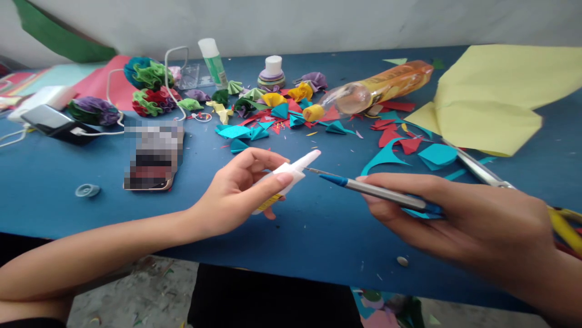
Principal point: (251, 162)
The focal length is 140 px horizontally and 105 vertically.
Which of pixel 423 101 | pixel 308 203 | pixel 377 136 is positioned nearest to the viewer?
pixel 308 203

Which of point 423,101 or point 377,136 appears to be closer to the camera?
point 377,136

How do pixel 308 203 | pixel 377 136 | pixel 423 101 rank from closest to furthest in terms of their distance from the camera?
pixel 308 203
pixel 377 136
pixel 423 101

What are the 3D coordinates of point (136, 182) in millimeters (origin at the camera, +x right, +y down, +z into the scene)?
(-181, 41, 226)

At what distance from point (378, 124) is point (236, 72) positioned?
0.376 m

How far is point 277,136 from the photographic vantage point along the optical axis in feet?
0.838

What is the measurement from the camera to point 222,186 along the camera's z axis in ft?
0.406

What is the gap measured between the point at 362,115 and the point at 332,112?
1.91 inches

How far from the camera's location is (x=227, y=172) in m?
0.129

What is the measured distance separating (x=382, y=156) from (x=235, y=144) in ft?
0.739

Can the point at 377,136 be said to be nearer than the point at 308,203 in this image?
No

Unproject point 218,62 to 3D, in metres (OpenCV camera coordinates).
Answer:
(-0.062, -0.246, 0.268)

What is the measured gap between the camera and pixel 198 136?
0.276 meters

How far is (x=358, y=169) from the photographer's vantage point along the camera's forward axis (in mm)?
212

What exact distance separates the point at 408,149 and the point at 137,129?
45.3cm

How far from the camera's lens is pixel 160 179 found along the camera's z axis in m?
0.226

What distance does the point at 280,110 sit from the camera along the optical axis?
0.844 feet

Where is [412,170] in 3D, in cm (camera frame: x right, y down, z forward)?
(23.2, 1.4, 20.8)

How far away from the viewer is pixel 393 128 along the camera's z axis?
0.788 feet

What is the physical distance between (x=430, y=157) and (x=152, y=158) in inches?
17.03

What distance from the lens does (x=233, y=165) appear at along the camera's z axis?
13.1 cm

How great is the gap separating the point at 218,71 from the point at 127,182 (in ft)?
1.017
